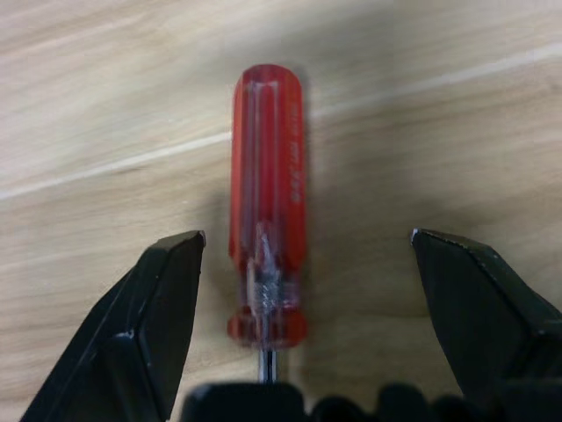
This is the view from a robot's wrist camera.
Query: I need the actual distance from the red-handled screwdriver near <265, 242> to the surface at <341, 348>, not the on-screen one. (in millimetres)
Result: 39 millimetres
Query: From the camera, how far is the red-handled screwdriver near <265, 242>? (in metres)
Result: 0.101 metres
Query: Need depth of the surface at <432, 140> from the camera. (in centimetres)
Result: 11.4 centimetres
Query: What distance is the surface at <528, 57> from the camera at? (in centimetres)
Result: 11.3 centimetres
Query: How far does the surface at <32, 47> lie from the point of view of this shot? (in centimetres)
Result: 17.0 centimetres
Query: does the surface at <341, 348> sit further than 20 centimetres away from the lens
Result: Nope
